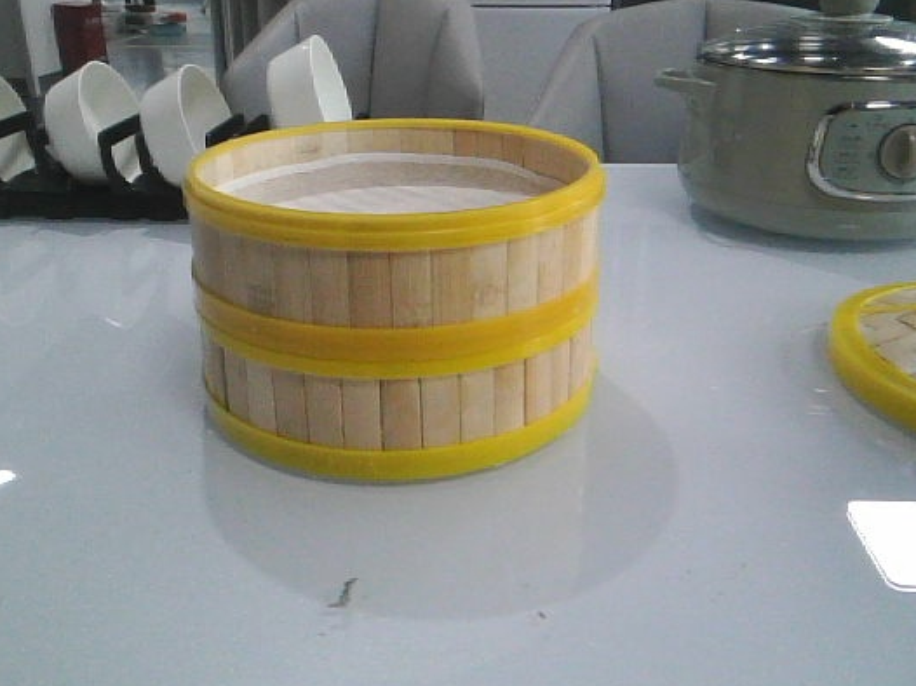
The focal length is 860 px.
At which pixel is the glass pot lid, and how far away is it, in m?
(848, 33), 0.699 m
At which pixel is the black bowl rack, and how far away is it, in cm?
(13, 180), 84.3 cm
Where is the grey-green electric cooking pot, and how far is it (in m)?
(788, 157), 0.659 m
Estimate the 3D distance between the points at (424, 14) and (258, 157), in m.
1.125
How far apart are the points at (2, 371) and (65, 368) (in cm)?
3.6
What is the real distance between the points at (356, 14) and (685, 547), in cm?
142.7
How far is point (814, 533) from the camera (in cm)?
37.0
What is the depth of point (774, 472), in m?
0.413
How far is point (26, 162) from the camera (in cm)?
85.4
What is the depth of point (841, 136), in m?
0.633
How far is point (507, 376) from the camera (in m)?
0.398
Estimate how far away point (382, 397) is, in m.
0.385
